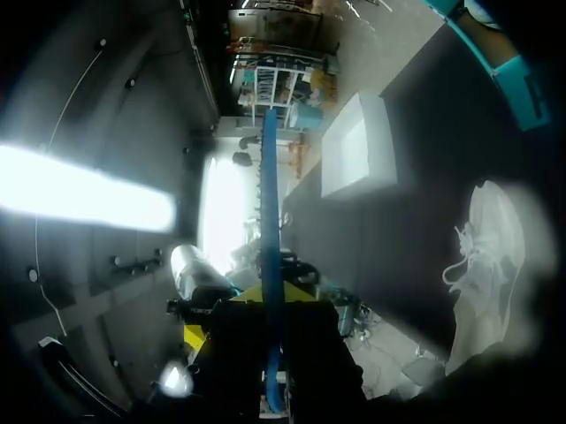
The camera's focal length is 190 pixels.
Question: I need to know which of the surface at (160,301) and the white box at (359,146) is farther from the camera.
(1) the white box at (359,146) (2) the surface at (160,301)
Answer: (2)

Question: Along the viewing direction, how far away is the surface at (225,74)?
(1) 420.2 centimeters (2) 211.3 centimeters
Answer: (1)

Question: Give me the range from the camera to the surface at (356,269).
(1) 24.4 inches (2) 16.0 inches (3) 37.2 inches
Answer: (1)

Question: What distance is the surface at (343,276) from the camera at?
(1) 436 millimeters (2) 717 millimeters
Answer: (2)

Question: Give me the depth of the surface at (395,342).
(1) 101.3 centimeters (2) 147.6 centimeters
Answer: (1)

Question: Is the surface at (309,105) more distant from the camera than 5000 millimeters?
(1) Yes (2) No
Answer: (2)

